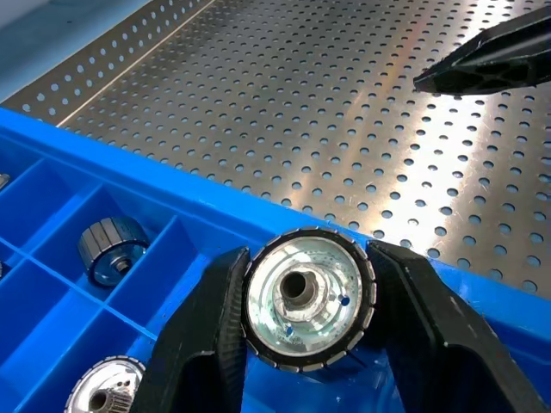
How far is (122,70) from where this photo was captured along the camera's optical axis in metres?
0.360

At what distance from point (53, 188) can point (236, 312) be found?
0.612 feet

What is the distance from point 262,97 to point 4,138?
0.189m

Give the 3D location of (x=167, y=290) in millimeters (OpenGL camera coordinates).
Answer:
(-56, -42, -174)

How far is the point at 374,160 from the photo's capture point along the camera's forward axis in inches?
9.52

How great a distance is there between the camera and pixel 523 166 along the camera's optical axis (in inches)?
8.93

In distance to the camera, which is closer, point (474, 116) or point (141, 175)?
point (141, 175)

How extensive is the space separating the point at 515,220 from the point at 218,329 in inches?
8.26

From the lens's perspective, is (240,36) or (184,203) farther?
(240,36)

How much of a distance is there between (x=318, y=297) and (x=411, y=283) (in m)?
0.022

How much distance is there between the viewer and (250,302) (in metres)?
0.089

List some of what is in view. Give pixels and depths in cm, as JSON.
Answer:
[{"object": "roller", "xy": [106, 394], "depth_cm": 12.9}]

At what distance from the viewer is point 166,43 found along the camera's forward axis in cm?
38.3

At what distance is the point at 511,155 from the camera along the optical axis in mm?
233

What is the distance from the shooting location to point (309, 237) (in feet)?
0.320

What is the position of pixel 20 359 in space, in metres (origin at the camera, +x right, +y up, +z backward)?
(-0.130, -0.077, -0.171)

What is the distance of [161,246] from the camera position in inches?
6.26

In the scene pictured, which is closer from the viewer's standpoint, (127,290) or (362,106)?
(127,290)
